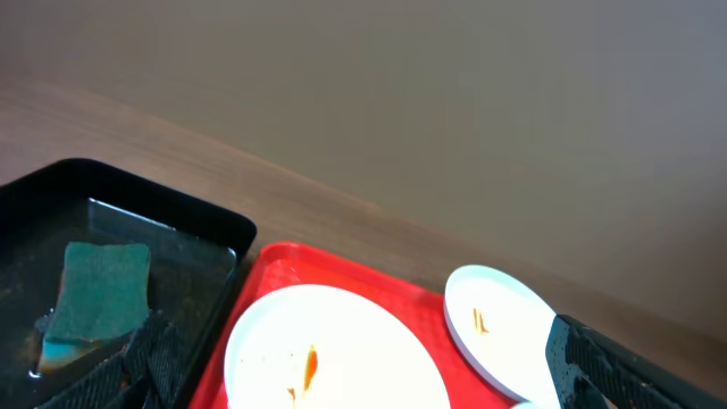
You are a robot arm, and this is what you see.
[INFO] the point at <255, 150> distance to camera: 24 inches
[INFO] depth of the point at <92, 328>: 9 inches
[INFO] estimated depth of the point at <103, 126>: 19 inches
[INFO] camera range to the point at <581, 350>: 3 inches
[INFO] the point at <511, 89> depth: 22 inches
